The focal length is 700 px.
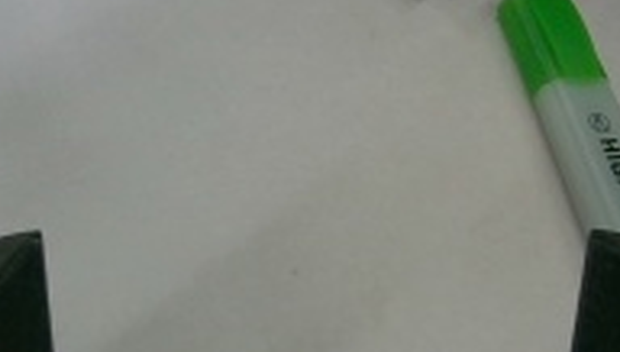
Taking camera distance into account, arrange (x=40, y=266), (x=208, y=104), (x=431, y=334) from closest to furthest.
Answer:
(x=40, y=266), (x=431, y=334), (x=208, y=104)

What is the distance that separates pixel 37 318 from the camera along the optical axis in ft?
0.29

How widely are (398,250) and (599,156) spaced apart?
67mm

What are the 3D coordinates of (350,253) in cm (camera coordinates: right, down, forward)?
(1.1, 2.2, 19.8)

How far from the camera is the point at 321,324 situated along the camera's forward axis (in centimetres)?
18.5

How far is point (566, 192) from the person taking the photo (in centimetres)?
22.4

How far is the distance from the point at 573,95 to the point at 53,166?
15.8 centimetres

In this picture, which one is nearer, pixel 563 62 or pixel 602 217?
pixel 602 217

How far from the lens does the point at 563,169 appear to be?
22.2cm

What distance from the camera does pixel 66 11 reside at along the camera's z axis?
0.22 meters

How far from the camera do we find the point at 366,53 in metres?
0.24

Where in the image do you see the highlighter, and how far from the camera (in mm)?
[586, 124], 221 mm

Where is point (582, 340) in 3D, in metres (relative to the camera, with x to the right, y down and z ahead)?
(0.037, 0.023, 0.098)

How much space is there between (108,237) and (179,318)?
0.03 meters

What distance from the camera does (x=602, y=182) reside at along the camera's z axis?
21.1 cm

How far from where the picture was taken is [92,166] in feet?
0.64

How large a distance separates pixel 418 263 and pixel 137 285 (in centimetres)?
7.9

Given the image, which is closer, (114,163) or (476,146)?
(114,163)
